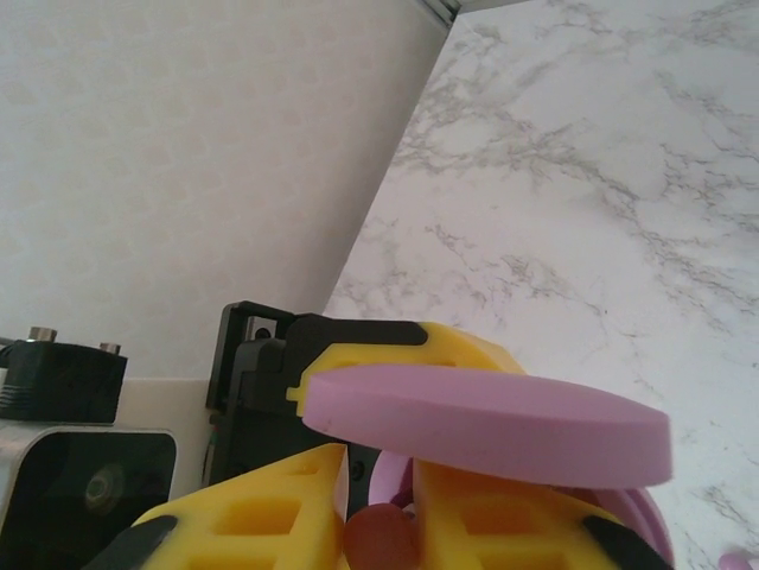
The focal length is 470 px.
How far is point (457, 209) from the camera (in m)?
0.602
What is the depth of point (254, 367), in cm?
12.8
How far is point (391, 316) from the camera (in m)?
0.636
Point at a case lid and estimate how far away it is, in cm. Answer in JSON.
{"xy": [510, 426], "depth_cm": 5.6}
